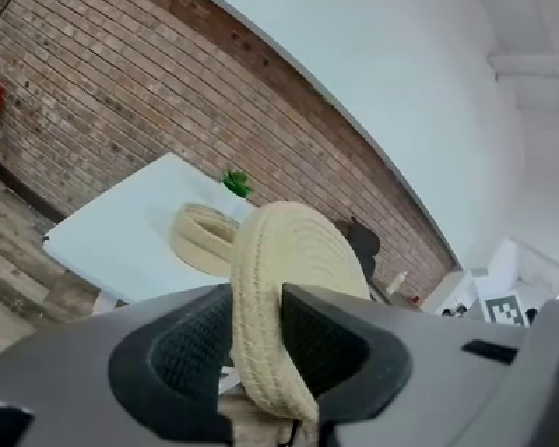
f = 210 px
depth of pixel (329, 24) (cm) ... 69
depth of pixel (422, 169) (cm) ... 123
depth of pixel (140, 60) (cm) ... 64
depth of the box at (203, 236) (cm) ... 40
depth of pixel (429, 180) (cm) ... 130
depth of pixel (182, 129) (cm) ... 86
